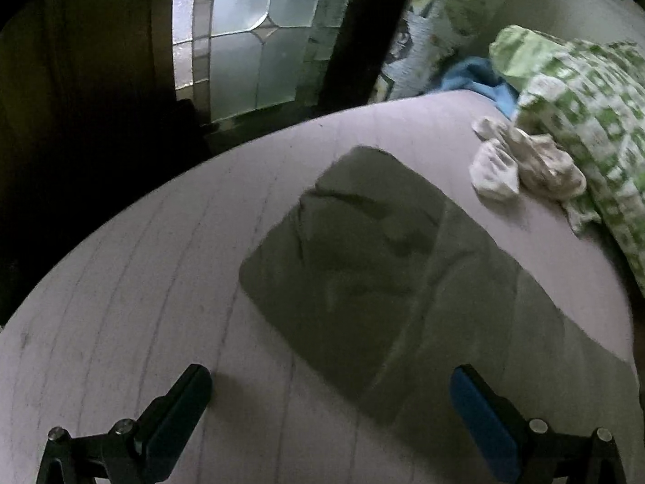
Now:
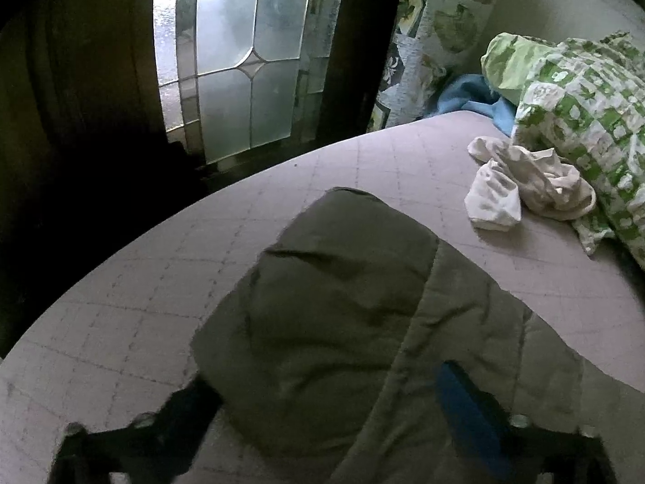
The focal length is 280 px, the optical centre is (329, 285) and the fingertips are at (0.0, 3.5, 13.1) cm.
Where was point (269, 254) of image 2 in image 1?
[310, 193]
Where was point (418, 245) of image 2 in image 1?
[433, 199]
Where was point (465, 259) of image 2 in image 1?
[470, 218]
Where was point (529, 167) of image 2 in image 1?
[528, 149]
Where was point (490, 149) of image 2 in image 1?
[494, 129]
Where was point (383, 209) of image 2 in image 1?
[402, 168]
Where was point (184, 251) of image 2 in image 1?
[223, 191]
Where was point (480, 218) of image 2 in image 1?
[482, 187]
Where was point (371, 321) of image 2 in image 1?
[398, 253]
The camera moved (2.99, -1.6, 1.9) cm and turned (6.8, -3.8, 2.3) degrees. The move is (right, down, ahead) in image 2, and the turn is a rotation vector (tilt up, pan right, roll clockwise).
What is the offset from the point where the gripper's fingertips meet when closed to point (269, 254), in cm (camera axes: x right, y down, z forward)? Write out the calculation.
Match in image 1: (310, 193)
Lens distortion: small
Without the rotation = (310, 193) rotated by (-6.8, 3.8, -2.3) degrees = (326, 229)
Disparity in x = 326 − 269 = 57 px
Pixels from centre = 326 − 329 = -3 px
Depth = (focal length × move right − pixels from centre × move ahead) ÷ disparity = (280 × 2.99 − (-3) × 1.9) ÷ 57 = (837.2 − (-5.7)) ÷ 57 = 842.9 ÷ 57 = 14.8 cm
Right of the camera = (x − centre x) × depth ÷ focal length = (269 − 329) × 14.8 ÷ 280 = -3.2 cm
Down from the camera = (y − centre y) × depth ÷ focal length = (254 − 285) × 14.8 ÷ 280 = -1.6 cm
Offset = (right, down, depth) − fingertips = (-3.2, -1.6, 14.8) − (0.0, 3.5, 13.1) = (-3.2, -5.1, 1.7) cm
Would closing now pinch that exact spot? no
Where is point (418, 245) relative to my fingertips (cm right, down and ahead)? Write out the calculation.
Match in image 1: (433, 199)
Lens distortion: too large to triangulate
Depth ≈ 14.7 cm
Right of the camera ≈ 4.9 cm
Down from the camera ≈ -2.2 cm
Offset = (right, down, depth) − fingertips = (4.9, -2.2, 14.7) − (0.0, 3.5, 13.1) = (4.9, -5.7, 1.6) cm
Would closing now pinch that exact spot? no
